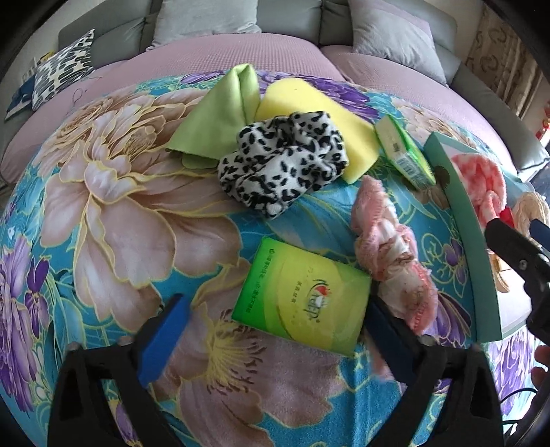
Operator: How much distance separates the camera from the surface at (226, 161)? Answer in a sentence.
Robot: Its depth is about 127 mm.
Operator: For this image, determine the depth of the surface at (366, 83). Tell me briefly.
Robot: Around 338 mm.
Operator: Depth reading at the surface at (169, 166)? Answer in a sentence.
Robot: It's roughly 150 mm from the lens.
